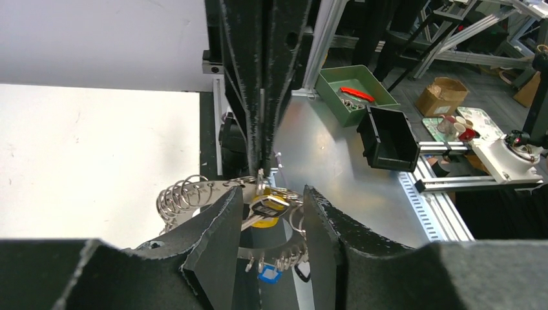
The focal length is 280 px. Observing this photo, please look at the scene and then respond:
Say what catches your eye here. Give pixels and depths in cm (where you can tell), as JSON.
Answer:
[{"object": "green bin", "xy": [352, 93], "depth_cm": 90.3}, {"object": "yellow-headed key", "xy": [265, 223]}, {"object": "bare metal plate", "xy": [337, 174], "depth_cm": 69.7}, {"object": "black box", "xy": [388, 139], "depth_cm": 78.9}, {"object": "blue-headed key", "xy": [269, 274]}]

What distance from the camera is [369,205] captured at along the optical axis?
0.659 m

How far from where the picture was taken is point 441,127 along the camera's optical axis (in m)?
2.236

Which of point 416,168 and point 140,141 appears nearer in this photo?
point 140,141

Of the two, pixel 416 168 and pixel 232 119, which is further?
pixel 416 168

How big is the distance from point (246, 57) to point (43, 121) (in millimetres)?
679

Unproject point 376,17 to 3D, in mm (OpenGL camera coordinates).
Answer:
(687, 973, -1932)

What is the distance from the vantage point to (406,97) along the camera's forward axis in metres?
2.454

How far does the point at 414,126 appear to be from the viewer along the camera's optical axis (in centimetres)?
221.8

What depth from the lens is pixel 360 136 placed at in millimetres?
790

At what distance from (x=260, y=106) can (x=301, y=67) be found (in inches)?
2.16

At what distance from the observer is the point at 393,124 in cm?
78.4

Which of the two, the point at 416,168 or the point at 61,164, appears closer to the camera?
the point at 61,164

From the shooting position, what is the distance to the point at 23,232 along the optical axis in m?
0.472

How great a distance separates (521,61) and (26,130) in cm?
403.2

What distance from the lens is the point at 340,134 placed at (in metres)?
0.791

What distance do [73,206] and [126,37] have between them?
419 millimetres

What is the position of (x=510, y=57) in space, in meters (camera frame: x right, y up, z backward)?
(2.528, 1.094, -3.008)
